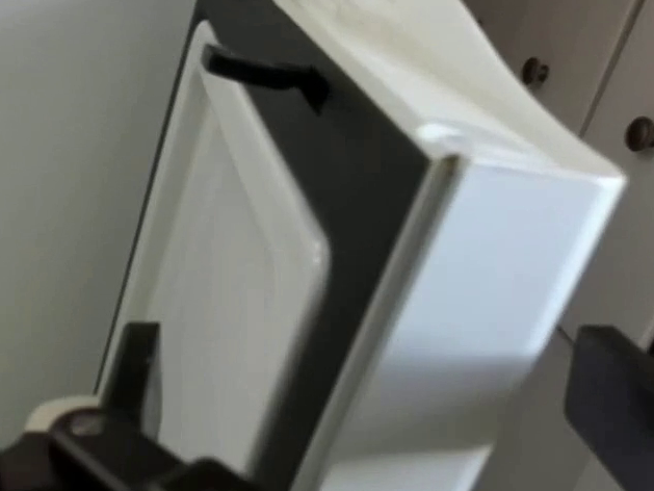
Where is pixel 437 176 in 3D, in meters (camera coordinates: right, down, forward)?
(0.019, -0.013, 0.144)

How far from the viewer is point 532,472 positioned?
2.882 feet

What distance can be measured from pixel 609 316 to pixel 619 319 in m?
0.014

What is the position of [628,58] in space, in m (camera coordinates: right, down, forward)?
(0.283, -0.177, 0.782)

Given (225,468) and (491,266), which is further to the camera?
(491,266)

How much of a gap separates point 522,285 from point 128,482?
0.305 ft

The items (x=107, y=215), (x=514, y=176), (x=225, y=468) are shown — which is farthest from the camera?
(x=107, y=215)

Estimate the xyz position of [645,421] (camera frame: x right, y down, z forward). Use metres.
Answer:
(0.054, 0.030, 0.139)

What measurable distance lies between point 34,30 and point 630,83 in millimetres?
588

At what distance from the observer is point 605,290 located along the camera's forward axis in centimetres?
75.2

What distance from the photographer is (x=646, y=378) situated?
0.141 meters

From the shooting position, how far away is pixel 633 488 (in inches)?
5.61

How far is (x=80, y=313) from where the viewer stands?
0.454 metres

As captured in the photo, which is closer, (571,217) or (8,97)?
(571,217)

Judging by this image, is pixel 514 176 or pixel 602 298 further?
pixel 602 298

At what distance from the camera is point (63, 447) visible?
104 mm

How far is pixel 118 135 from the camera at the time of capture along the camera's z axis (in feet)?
1.330

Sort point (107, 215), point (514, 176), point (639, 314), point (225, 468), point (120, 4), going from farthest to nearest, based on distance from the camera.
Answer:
point (639, 314) > point (107, 215) > point (120, 4) > point (514, 176) > point (225, 468)

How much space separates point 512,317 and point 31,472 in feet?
0.325

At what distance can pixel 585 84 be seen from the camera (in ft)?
2.760

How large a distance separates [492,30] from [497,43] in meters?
0.035

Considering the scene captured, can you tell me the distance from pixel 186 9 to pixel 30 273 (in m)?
0.178

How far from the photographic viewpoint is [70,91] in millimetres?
387
